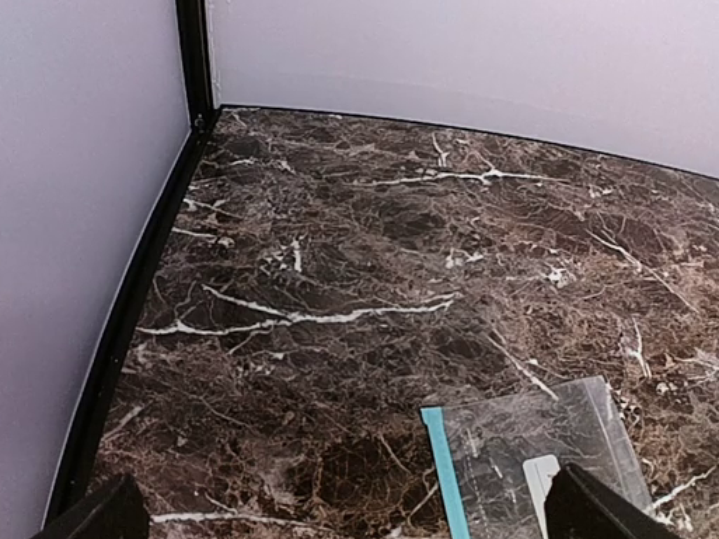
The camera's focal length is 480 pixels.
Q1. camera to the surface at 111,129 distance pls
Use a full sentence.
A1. The z-distance from the camera to the surface at 111,129 is 39.3 centimeters.

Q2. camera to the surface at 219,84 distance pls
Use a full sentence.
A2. The z-distance from the camera to the surface at 219,84 is 61.1 centimeters.

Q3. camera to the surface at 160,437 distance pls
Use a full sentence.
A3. The z-distance from the camera to the surface at 160,437 is 32.7 centimeters.

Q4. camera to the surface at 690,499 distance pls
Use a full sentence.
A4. The z-distance from the camera to the surface at 690,499 is 32.4 centimeters.

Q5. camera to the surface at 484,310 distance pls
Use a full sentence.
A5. The z-distance from the camera to the surface at 484,310 is 43.6 centimeters.

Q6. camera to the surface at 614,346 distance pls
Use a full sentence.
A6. The z-distance from the camera to the surface at 614,346 is 42.2 centimeters.

